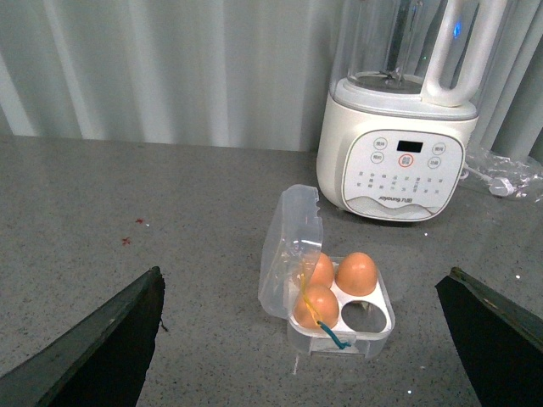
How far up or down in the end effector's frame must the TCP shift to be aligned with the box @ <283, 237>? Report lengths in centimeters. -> 6.7 down
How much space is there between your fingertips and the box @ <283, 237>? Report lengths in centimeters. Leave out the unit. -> 13.6
